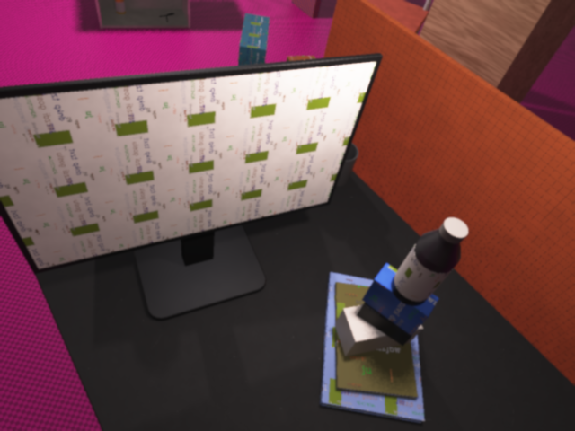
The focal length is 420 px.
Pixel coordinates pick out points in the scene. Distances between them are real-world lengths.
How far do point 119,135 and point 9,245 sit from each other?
143.6 cm

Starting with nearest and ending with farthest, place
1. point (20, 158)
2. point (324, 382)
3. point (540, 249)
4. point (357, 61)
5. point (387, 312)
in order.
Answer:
point (20, 158) < point (357, 61) < point (387, 312) < point (324, 382) < point (540, 249)

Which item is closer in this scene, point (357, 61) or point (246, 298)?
point (357, 61)

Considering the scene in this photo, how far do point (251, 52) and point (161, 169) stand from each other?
1.696 ft

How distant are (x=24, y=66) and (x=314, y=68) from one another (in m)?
2.40

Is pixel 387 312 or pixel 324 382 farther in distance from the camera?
pixel 324 382

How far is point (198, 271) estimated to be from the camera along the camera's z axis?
78.6 cm

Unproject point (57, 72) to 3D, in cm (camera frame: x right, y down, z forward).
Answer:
(-127.6, -79.4, 232.8)

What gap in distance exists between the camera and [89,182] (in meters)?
0.54

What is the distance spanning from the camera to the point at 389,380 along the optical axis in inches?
27.40

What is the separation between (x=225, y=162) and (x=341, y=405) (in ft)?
1.39

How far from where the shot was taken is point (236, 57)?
271.5 cm

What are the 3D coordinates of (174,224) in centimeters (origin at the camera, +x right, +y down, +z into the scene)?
(-17.9, 1.5, 66.7)

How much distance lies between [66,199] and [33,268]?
0.15 metres

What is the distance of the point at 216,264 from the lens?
0.80 m

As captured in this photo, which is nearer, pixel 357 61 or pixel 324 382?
pixel 357 61

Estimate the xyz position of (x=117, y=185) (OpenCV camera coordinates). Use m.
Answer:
(-0.225, -0.040, 0.557)

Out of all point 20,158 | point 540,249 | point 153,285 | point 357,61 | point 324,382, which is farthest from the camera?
point 540,249

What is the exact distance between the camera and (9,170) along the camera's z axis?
0.47 m

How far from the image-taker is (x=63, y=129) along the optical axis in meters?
0.46

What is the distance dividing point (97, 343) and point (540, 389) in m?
0.78

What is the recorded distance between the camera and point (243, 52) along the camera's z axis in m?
0.97

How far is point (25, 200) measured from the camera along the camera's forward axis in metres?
0.52
